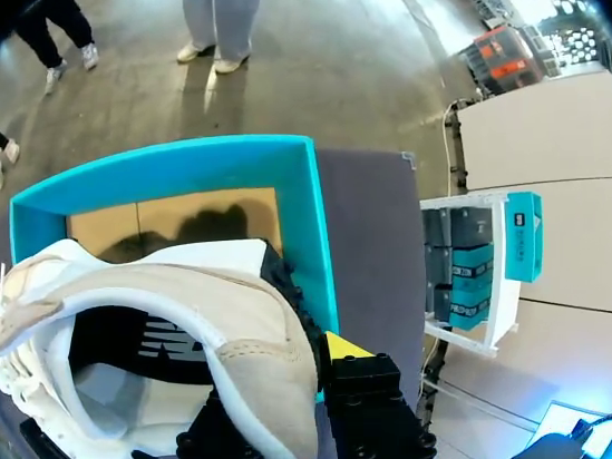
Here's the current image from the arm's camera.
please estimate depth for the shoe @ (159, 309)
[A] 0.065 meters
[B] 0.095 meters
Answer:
A
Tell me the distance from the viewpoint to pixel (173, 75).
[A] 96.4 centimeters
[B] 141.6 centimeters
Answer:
A
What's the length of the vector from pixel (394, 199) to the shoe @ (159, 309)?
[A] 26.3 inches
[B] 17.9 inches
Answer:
B
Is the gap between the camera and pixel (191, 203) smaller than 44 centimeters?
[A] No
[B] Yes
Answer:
B
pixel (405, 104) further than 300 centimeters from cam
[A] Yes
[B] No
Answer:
B
